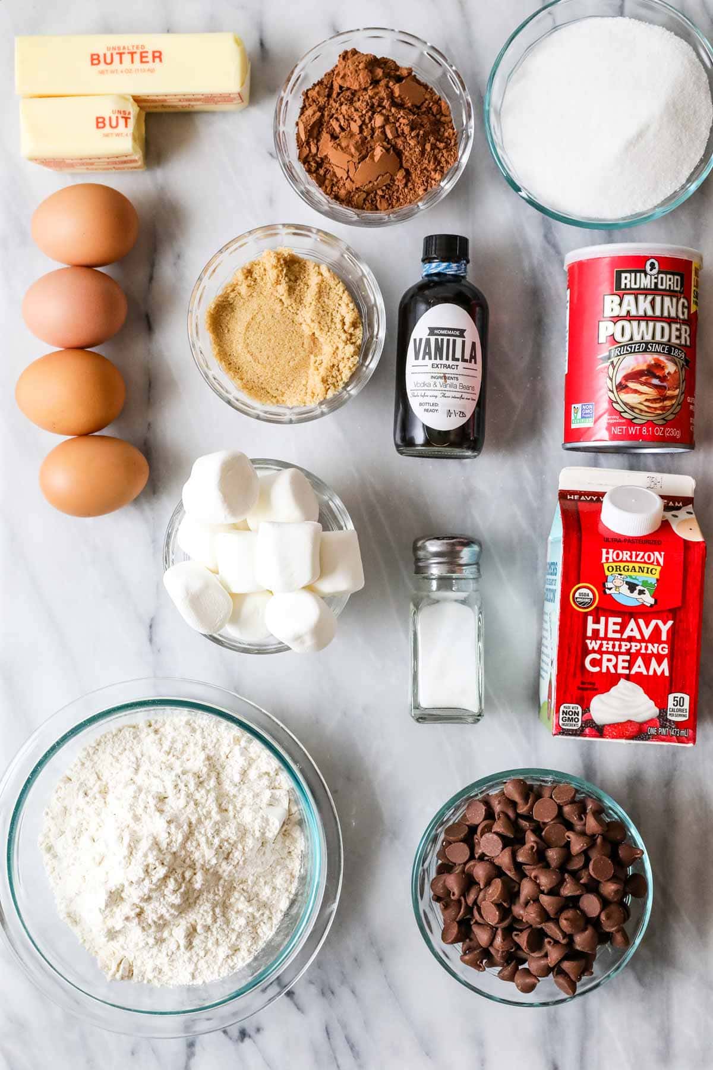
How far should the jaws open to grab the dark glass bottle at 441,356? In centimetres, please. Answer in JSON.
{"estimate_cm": 4.6}
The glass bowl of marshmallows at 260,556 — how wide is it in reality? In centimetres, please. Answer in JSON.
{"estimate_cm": 9.8}
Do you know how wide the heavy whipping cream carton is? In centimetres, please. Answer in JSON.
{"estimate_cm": 7.8}
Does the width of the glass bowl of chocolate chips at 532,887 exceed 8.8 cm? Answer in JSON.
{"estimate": true}
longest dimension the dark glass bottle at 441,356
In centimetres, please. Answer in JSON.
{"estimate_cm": 11.4}
